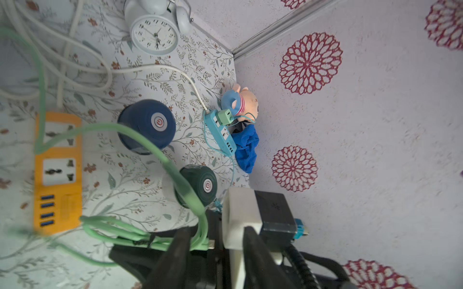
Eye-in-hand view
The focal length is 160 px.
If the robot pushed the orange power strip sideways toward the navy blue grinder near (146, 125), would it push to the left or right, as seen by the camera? Right.
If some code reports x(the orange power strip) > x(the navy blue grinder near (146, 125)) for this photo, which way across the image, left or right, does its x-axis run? Left.
